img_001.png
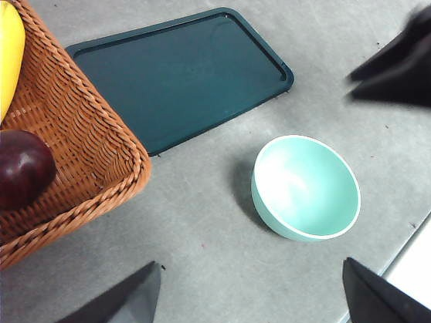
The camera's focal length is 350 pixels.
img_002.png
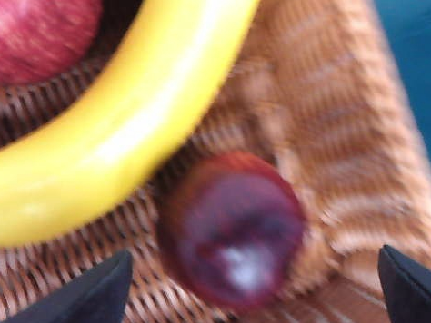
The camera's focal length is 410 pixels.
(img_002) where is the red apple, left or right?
left
